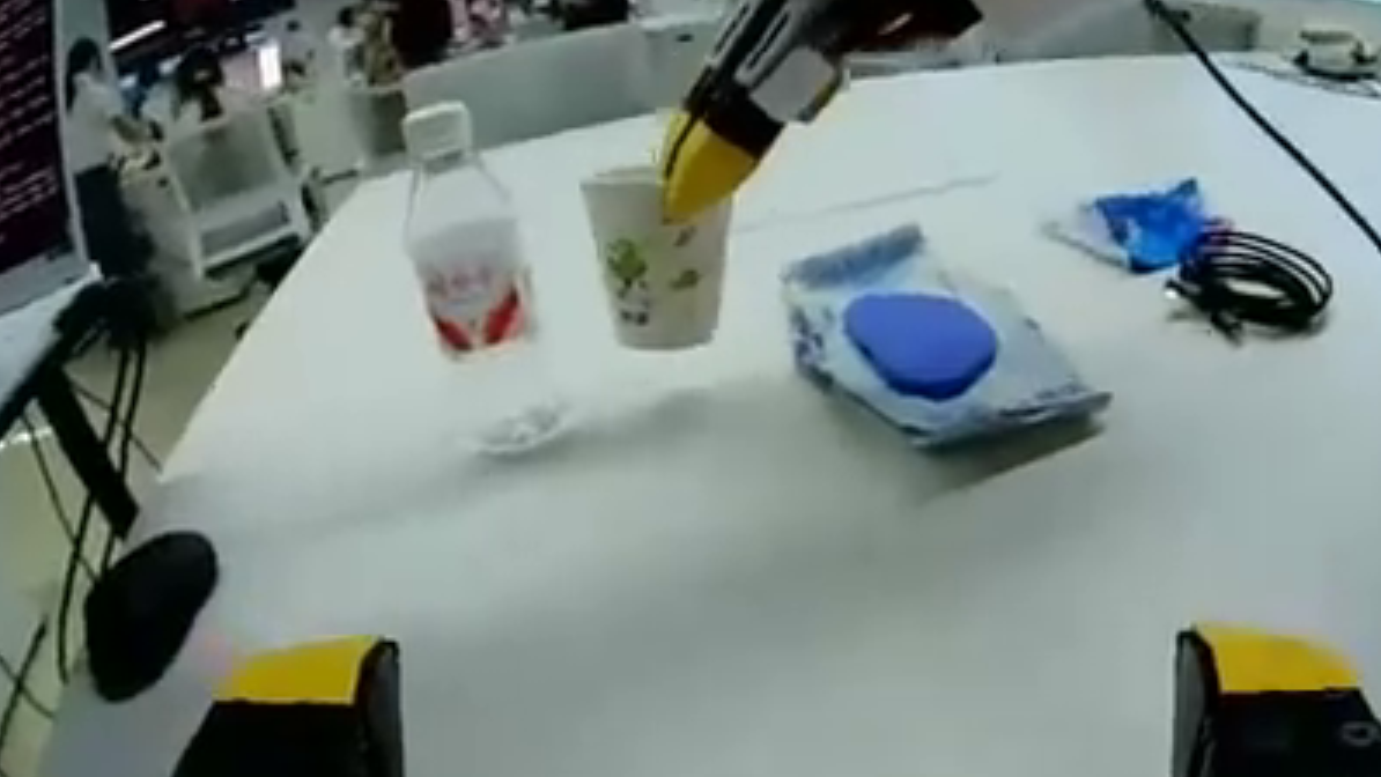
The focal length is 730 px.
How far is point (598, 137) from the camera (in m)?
1.036
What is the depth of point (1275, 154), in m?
0.714
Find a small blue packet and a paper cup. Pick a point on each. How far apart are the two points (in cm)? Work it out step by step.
Small blue packet: at (910, 338), depth ≈ 40.5 cm
Paper cup: at (664, 261), depth ≈ 32.8 cm
Offset across the image ≈ 12.9 cm
Depth offset = 40.5 − 32.8 = 7.7 cm
Total distance = √(offset across the image² + depth offset²) = √(12.9² + 7.7²) = 15.0 cm
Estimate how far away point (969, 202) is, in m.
0.623
